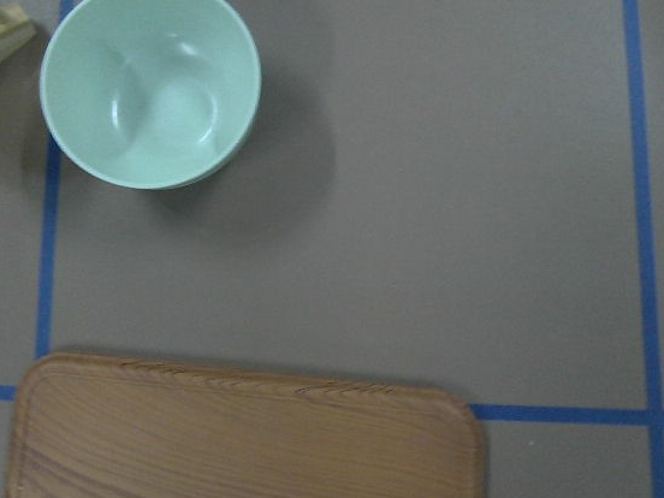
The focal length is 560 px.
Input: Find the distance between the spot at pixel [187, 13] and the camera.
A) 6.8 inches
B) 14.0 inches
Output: B) 14.0 inches
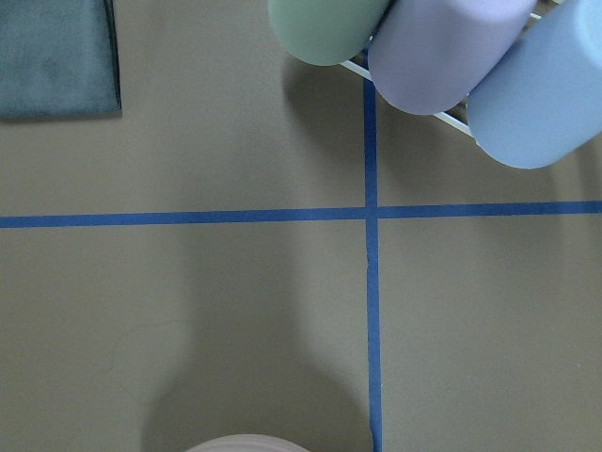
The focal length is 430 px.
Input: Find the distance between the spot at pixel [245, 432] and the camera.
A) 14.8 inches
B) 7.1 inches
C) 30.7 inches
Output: A) 14.8 inches
